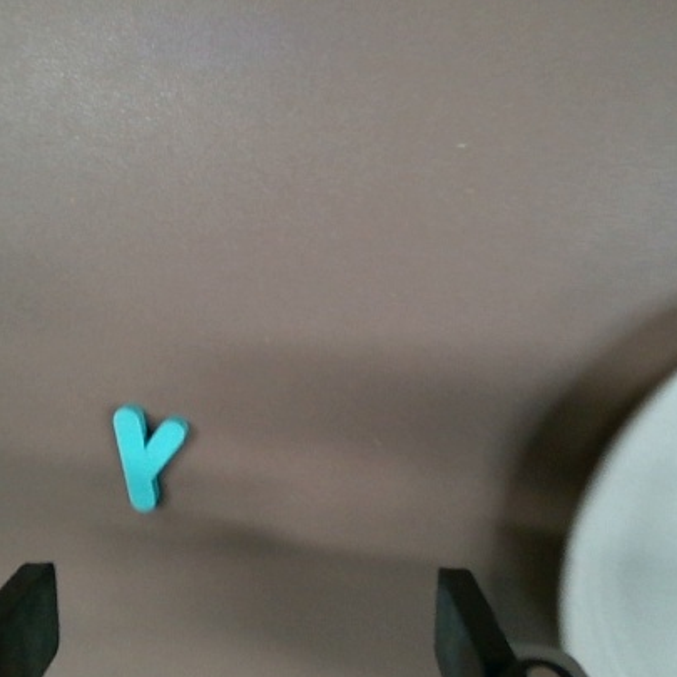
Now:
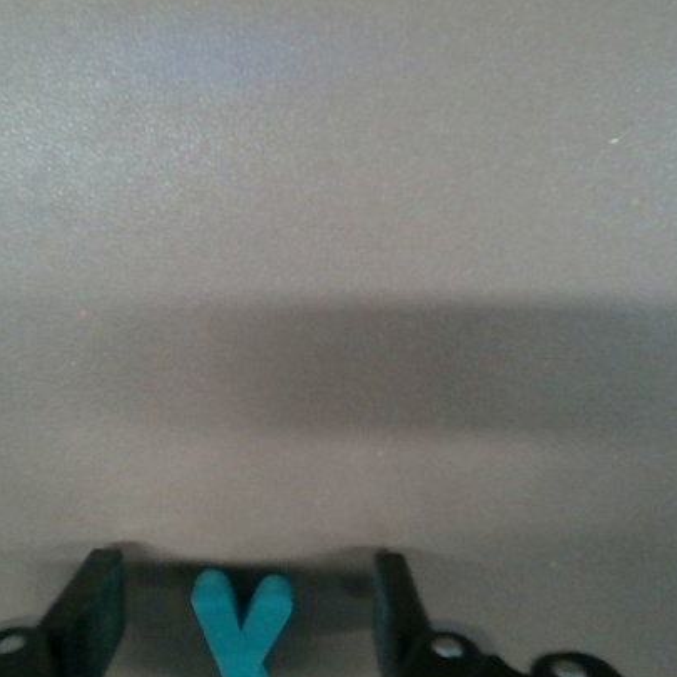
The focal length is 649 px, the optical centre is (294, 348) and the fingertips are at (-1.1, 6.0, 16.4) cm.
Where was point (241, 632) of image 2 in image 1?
[144, 449]
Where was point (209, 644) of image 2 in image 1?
[120, 451]
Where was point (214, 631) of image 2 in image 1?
[125, 443]
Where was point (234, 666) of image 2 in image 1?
[135, 474]
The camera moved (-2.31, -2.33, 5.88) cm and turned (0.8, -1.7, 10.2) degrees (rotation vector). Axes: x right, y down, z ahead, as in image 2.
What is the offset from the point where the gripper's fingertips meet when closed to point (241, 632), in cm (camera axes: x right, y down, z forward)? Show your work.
Same point in image 1: (144, 449)
Lens distortion: small
Without the rotation = (144, 449) rotated by (-0.8, 1.7, -10.2) degrees = (185, 481)
Shift in y = 481 - 632 = -151 px
Pixels from centre = 481 - 348 = 133 px
Depth = (focal length * move down - pixels from centre * move ahead) / shift = (649 * (-2.33) - 133 * 5.88) / (-151) = (-1512.17 - 782.04) / (-151) = -2294.21 / (-151) = 15.2 cm
Right of the camera = (x - centre x) * depth / focal length = (241 - 294) * 15.2 / 649 = -1.2 cm
Down from the camera = (y - centre y) * depth / focal length = (632 - 348) * 15.2 / 649 = 6.7 cm
From the fingertips = (right, down, depth) - fingertips = (-1.2, 6.7, 15.2) - (-1.1, 6.0, 16.4) = (-0.1, 0.7, -1.2) cm
Would the fingertips close on that exact spot? yes
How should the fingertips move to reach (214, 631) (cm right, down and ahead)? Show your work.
Same point in image 1: (125, 443)
Lens distortion: small
Without the rotation = (125, 443) rotated by (-0.8, 1.7, -10.2) degrees = (165, 478)
Shift in y = 478 - 631 = -153 px
Pixels from centre = 478 - 348 = 130 px
Depth = (focal length * move down - pixels from centre * move ahead) / shift = (649 * (-2.33) - 130 * 5.88) / (-153) = (-1512.17 - 764.4) / (-153) = -2276.57 / (-153) = 14.9 cm
Right of the camera = (x - centre x) * depth / focal length = (214 - 294) * 14.9 / 649 = -1.8 cm
Down from the camera = (y - centre y) * depth / focal length = (631 - 348) * 14.9 / 649 = 6.5 cm
From the fingertips = (right, down, depth) - fingertips = (-1.8, 6.5, 14.9) - (-1.1, 6.0, 16.4) = (-0.7, 0.5, -1.5) cm
Would the fingertips close on that exact spot? yes
